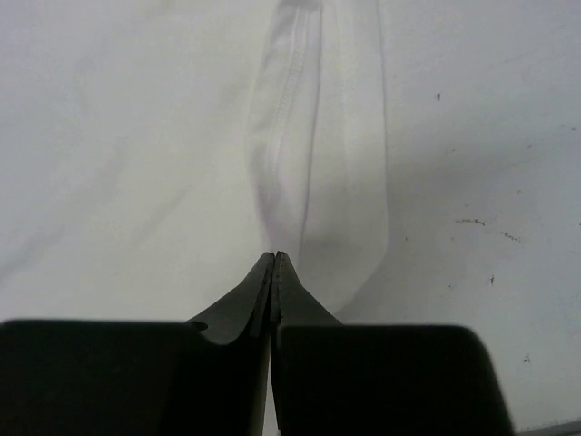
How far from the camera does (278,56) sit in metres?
0.171

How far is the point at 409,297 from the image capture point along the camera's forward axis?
0.197 meters

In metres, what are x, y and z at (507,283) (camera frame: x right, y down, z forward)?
(0.119, 0.033, 0.193)

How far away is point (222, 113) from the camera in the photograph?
17.8 cm

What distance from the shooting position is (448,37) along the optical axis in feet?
0.543

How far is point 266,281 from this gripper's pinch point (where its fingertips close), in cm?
3.9

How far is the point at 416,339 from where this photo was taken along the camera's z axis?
3.3 cm

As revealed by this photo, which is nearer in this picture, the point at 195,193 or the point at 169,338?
the point at 169,338

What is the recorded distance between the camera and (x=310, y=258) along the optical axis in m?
0.194

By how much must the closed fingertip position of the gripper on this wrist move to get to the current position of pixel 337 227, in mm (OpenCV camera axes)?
(31, -14, 40)

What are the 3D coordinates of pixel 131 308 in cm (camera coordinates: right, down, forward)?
(-9.3, 5.0, 20.6)

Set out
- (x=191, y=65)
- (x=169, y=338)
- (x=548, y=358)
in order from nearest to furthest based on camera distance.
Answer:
(x=169, y=338), (x=191, y=65), (x=548, y=358)

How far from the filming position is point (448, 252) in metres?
0.190

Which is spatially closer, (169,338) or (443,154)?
(169,338)

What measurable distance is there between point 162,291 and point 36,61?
134 mm

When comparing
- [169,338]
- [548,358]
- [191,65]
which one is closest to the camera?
[169,338]

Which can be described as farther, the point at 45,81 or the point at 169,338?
the point at 45,81

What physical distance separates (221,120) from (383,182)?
0.089 meters

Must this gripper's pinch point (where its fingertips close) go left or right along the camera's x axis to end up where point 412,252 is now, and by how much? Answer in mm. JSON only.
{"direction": "right", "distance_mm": 72}

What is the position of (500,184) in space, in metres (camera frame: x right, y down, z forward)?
(0.108, -0.020, 0.181)

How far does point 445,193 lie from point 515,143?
41 millimetres

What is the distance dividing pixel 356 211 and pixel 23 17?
19.0cm

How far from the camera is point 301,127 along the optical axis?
17.8cm

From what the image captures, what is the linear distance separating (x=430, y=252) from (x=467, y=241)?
20mm

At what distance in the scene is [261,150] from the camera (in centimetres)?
18.2

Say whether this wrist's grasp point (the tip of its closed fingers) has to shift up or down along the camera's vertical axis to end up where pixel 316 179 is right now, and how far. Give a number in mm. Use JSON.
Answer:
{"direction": "up", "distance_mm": 39}

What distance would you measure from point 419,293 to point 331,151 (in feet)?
0.304
